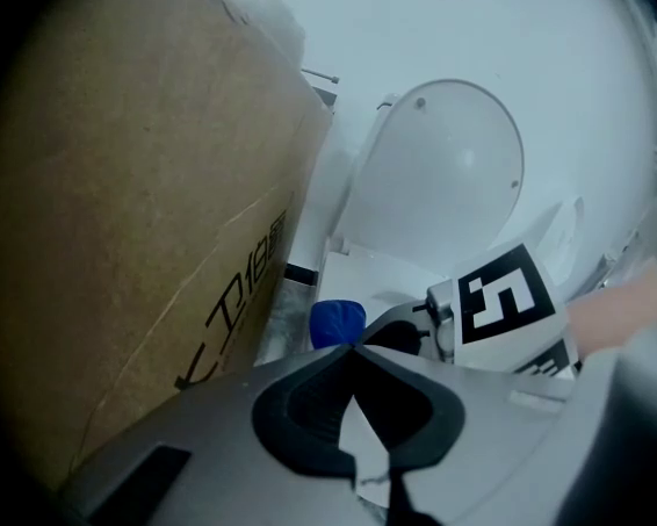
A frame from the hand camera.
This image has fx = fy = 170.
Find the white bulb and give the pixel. Not in view
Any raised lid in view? Yes
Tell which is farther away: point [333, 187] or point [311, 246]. point [311, 246]
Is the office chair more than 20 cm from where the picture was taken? No office chair visible
